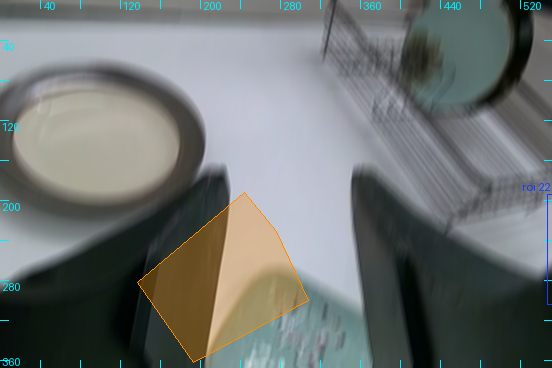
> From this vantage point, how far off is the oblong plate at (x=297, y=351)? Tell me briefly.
Estimated at 45.6 centimeters.
